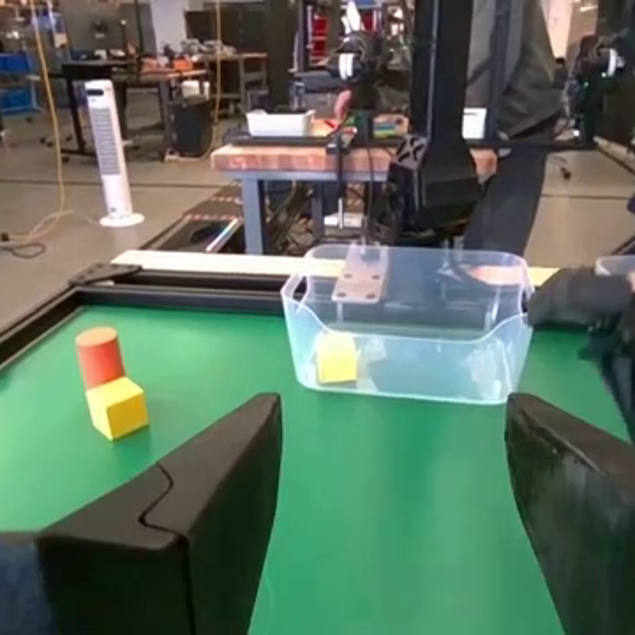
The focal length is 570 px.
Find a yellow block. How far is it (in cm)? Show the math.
Position in the image: (119, 411)
Endpoints: (92, 418), (144, 398)
Span in pixels = √((144 - 92)² + (418 - 398)²) = 56 px
Real span ≈ 3.7 cm
Depth = focal length · real span / span in pixels = 570 · 3.7 / 56 = 37.7 cm
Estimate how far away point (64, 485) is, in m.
0.364
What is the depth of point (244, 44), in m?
4.910
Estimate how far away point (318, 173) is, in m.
1.542
